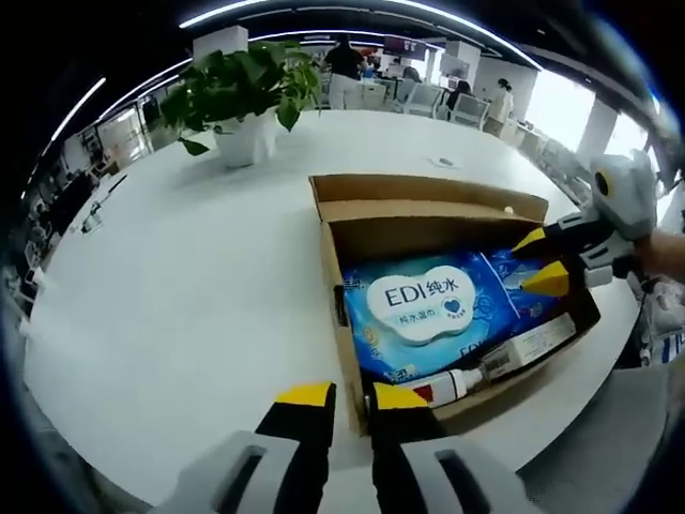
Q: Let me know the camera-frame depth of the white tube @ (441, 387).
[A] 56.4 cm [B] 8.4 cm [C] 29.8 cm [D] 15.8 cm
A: [D]
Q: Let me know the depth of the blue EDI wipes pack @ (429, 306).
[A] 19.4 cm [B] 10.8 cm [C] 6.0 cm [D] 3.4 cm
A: [A]
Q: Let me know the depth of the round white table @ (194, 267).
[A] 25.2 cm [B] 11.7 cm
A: [A]
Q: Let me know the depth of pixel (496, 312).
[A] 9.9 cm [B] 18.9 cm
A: [B]
